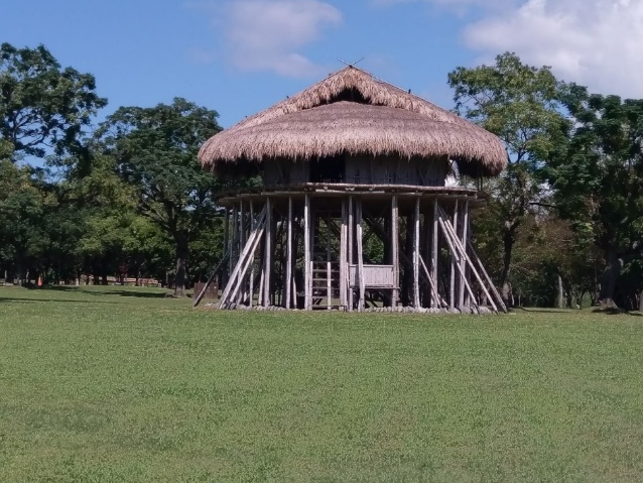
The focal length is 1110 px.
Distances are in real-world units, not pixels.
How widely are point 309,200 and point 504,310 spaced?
7733mm

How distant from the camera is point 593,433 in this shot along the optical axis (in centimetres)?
1062

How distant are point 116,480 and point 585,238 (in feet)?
143

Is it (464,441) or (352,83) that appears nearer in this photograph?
(464,441)

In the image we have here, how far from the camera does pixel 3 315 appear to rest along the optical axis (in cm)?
2759

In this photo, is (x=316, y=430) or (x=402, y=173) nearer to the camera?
(x=316, y=430)

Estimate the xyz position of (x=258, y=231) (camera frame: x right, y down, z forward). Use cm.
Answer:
(-201, -32, 3543)

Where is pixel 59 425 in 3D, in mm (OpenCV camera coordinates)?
(-2497, 1752, 10706)

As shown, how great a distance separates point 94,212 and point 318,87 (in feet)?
135

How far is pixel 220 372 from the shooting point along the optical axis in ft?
49.3

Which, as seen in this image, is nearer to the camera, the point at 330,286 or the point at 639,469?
the point at 639,469

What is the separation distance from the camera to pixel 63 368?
49.8 ft

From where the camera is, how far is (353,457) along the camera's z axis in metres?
9.30

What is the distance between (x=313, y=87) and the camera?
3672 centimetres

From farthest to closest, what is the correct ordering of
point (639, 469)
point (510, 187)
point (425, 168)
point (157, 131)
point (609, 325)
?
point (157, 131) > point (510, 187) > point (425, 168) > point (609, 325) > point (639, 469)

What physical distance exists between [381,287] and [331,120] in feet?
17.7

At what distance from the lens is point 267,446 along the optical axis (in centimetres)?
973

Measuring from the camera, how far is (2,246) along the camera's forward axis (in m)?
76.7

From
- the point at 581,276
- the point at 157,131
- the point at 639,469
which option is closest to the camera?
the point at 639,469

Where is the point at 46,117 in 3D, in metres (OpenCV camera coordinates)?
(-9.94, -4.49, 40.35)

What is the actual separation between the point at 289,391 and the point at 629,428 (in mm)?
4026

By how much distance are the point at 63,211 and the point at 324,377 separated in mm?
60387

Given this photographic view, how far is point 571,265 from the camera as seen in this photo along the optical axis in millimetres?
62744
